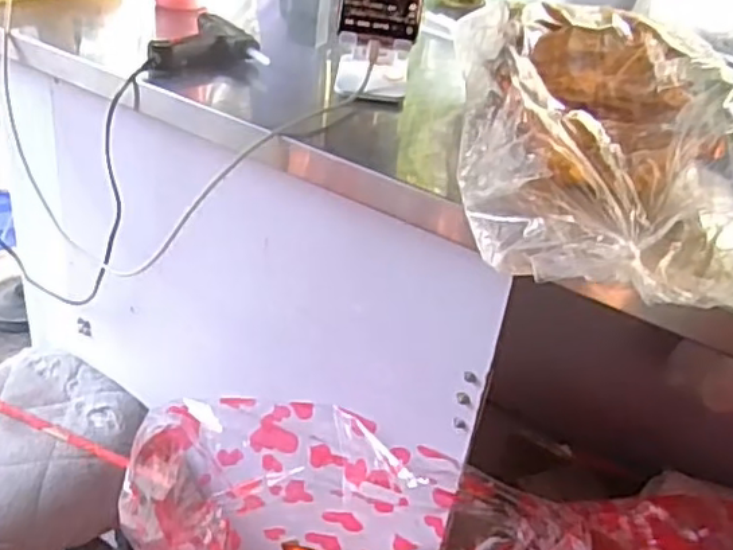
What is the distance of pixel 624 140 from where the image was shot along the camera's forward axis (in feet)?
1.617

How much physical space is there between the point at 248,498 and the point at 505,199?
0.368 metres

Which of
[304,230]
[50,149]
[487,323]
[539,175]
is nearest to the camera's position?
[539,175]

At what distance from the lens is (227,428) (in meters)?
0.622

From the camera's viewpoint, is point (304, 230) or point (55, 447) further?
point (55, 447)

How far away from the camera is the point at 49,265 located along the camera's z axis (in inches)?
34.41

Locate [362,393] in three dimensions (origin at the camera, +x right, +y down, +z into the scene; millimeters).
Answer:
(-4, 104, 678)

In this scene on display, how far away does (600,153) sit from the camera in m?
0.475

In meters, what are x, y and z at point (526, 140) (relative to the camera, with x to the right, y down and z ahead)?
(0.096, -0.081, 0.463)

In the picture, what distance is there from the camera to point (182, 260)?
73.6 cm

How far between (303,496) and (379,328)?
167 millimetres

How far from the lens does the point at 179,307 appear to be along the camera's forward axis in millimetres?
781

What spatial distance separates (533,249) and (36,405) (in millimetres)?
641

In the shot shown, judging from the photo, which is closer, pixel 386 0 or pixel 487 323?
pixel 487 323

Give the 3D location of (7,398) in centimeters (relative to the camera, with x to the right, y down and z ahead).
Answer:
(-40.9, 14.1, 85.0)

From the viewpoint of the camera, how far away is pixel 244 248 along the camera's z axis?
2.255 ft

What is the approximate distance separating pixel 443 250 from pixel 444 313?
0.055 m

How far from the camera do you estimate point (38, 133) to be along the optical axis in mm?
762

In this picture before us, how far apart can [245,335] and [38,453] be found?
272mm

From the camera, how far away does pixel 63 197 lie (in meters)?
0.795

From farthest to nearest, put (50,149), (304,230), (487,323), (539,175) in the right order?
(50,149)
(304,230)
(487,323)
(539,175)

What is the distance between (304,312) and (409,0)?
28.8 centimetres
